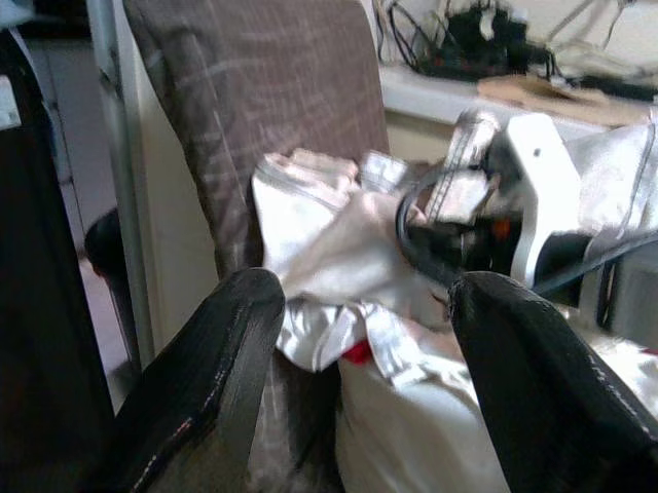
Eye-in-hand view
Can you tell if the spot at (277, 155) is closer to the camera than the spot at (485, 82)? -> yes
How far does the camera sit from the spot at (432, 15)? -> 0.780 m
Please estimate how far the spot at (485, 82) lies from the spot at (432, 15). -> 0.187 m
